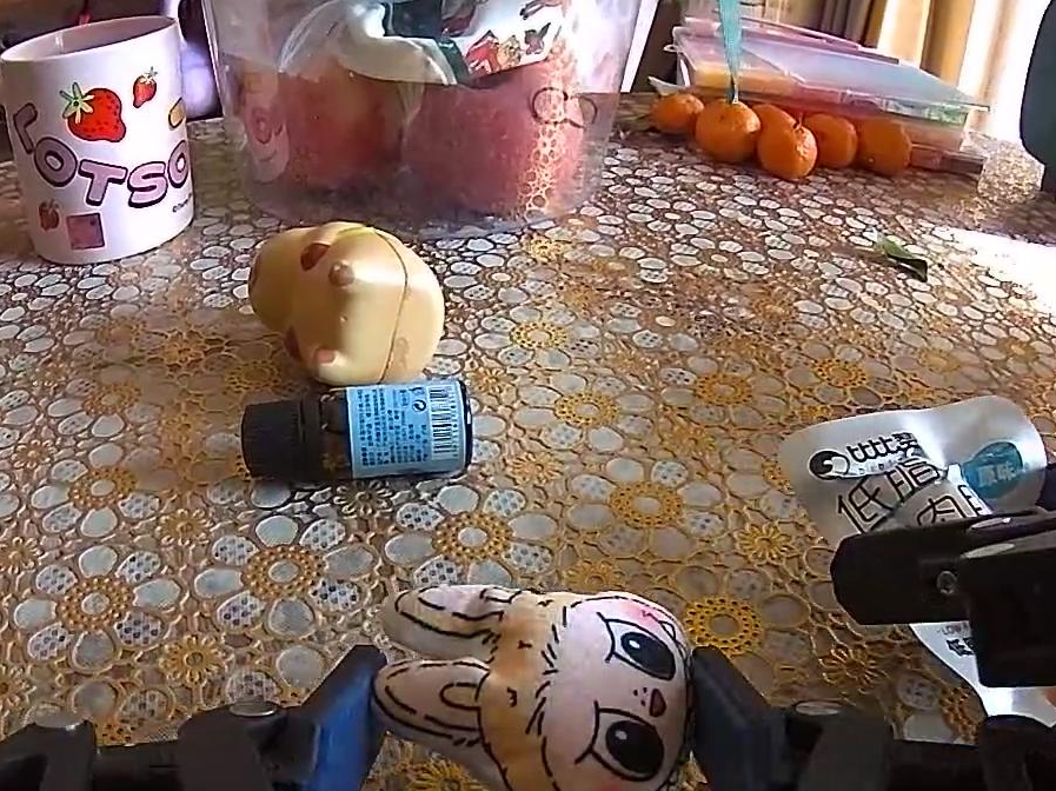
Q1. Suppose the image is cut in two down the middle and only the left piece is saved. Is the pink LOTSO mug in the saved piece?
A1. Yes.

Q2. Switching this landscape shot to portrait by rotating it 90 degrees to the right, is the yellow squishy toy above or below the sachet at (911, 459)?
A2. Above.

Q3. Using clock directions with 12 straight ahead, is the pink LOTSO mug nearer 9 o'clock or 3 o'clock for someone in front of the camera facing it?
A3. 3 o'clock.

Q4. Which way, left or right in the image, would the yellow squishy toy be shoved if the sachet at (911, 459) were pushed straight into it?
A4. Left.

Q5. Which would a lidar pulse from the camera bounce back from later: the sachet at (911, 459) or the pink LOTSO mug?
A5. The pink LOTSO mug.

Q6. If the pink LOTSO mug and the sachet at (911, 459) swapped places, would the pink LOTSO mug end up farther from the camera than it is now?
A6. No.

